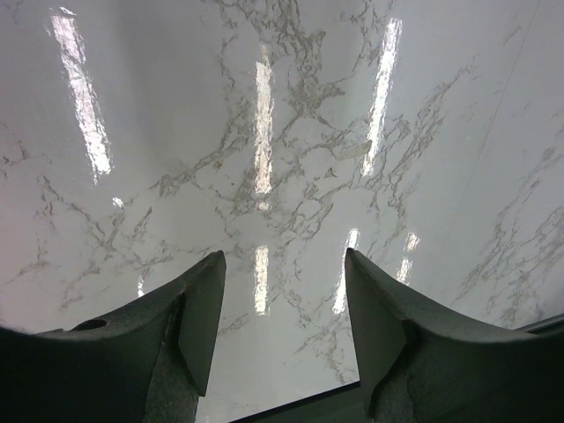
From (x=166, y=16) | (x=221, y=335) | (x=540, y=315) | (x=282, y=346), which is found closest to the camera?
(x=166, y=16)

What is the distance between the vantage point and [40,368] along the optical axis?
4.4 cm

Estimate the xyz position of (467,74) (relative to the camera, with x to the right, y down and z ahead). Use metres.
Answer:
(0.116, -0.089, 0.221)

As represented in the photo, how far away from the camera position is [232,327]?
27.8 centimetres

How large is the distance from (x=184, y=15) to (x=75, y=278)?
161 mm

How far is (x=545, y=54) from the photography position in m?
0.233

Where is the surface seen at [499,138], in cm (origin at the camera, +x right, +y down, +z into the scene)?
(16.3, -5.7, 26.3)

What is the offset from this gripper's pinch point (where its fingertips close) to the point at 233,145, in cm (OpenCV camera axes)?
(-2.8, -5.6, 4.5)

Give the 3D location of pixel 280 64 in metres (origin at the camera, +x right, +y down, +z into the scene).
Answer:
(-0.003, -0.077, 0.179)

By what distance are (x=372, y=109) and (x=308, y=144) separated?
0.045 m

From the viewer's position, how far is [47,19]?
0.138 metres

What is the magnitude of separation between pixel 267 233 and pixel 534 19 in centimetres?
21.8

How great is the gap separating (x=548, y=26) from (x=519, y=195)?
145 mm

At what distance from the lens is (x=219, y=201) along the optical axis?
0.211m

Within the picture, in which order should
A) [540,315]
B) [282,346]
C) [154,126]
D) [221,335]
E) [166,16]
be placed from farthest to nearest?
[540,315]
[282,346]
[221,335]
[154,126]
[166,16]

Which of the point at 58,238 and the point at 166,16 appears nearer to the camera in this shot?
the point at 166,16

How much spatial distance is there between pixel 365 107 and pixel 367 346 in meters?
0.148

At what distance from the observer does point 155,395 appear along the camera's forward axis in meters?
0.074

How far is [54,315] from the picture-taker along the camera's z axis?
0.706 feet

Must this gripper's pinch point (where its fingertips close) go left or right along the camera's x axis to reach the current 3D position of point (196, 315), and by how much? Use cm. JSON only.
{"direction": "left", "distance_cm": 2.5}

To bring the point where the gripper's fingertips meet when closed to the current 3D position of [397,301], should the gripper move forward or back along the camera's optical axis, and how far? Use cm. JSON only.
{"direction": "back", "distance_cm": 6.0}

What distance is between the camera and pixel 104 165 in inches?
6.94

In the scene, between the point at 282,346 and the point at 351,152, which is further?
the point at 282,346

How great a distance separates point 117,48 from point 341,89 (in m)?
0.116

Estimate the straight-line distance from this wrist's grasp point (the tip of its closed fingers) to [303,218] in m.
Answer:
0.093

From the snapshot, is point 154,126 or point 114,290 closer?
point 154,126

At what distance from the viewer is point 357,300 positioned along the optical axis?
4.90 inches
